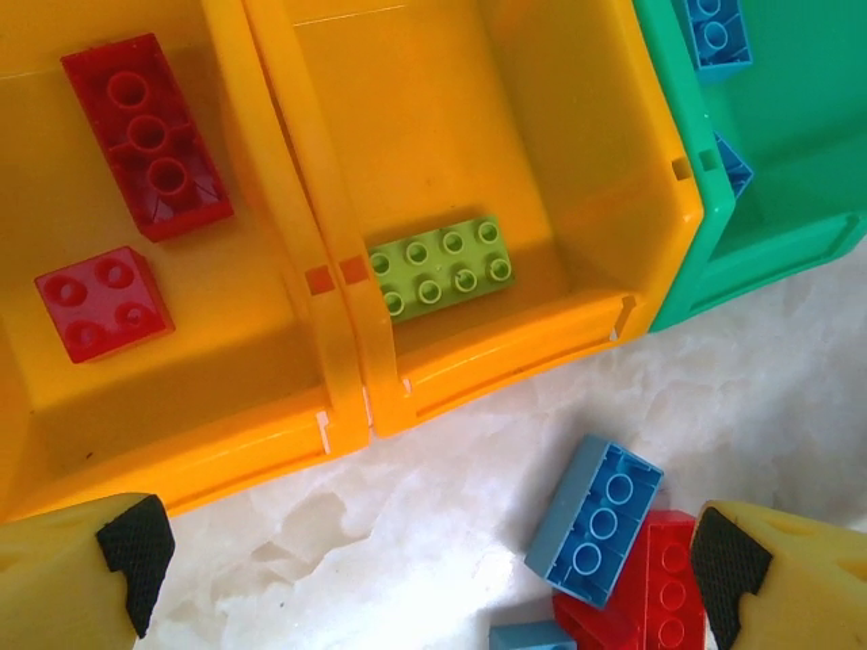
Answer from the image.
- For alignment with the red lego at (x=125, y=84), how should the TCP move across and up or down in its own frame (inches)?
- Aligning the claw with the red lego at (x=125, y=84) in the end effector's frame takes 4.2 in to the left and 2.7 in up.
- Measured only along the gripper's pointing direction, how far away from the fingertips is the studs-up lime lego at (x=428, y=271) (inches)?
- Around 5.4 in forward.
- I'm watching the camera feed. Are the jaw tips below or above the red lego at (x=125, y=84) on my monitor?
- In the photo, the jaw tips are below the red lego at (x=125, y=84).
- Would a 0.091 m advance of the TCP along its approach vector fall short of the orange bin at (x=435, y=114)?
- Yes
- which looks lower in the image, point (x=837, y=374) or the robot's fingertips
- The robot's fingertips are lower in the image.
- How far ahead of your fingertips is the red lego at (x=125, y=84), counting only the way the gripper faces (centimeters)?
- 13.2 cm from the fingertips.
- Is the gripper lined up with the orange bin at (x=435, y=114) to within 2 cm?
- No
